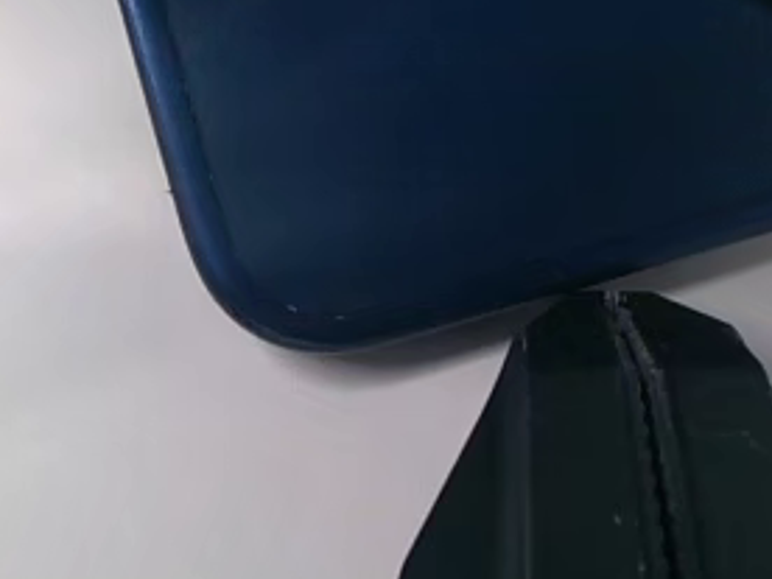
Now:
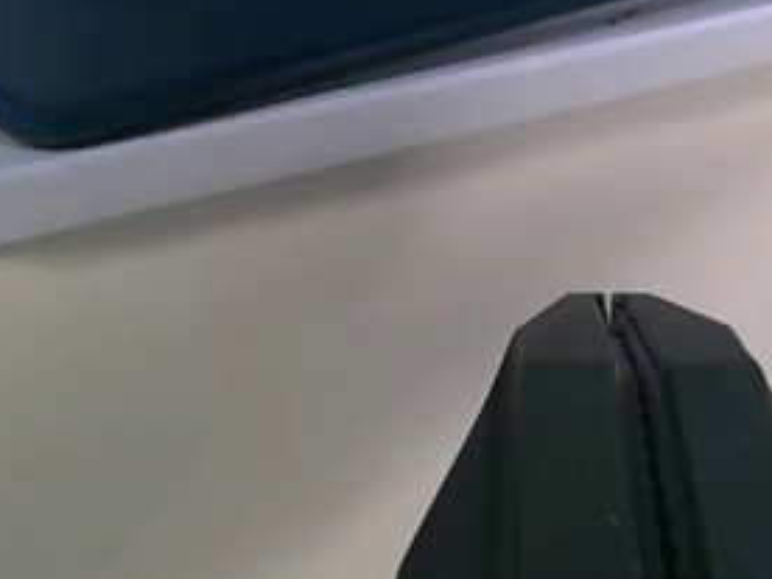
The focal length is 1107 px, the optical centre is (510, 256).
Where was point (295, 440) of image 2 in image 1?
out of view
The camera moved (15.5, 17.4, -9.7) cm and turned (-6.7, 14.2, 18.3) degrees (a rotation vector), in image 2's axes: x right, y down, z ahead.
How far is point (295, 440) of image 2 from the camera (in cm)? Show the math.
Match in image 1: out of view, so can't triangulate
Estimated depth ≈ 14.7 cm
